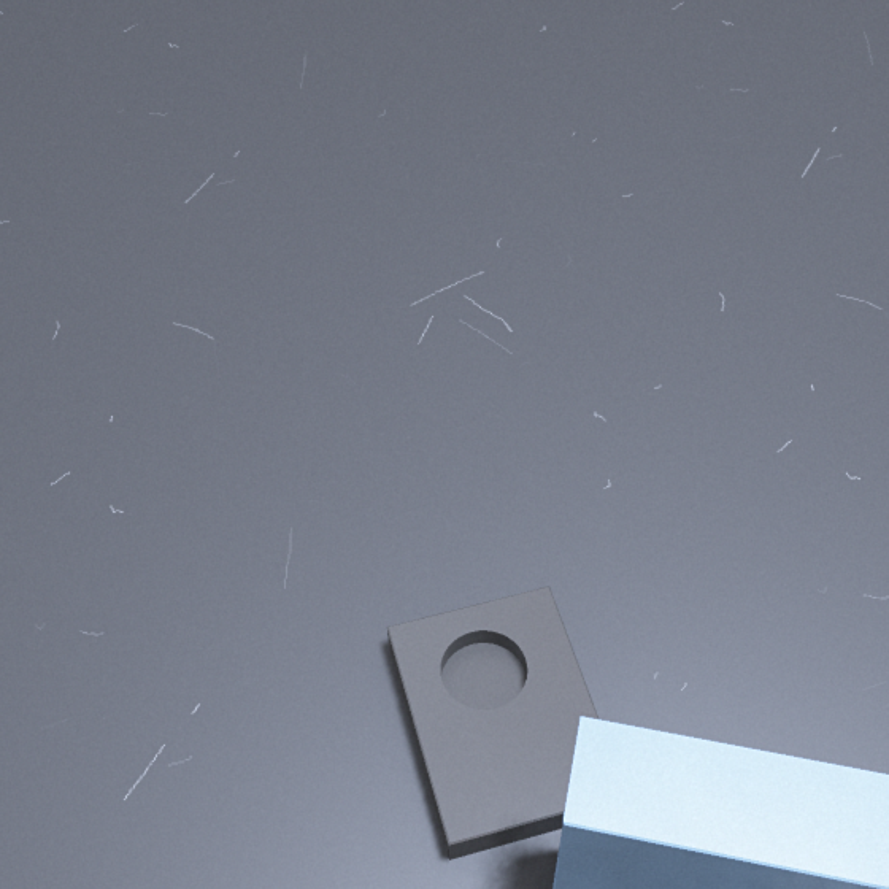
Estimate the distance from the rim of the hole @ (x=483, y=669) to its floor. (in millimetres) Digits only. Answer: 8
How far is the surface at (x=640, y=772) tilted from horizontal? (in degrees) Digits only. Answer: 0
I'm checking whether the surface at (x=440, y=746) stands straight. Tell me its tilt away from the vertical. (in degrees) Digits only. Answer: 90
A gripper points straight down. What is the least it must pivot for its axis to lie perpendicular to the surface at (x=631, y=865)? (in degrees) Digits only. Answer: 90
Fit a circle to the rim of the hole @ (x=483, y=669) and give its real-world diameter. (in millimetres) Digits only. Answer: 25
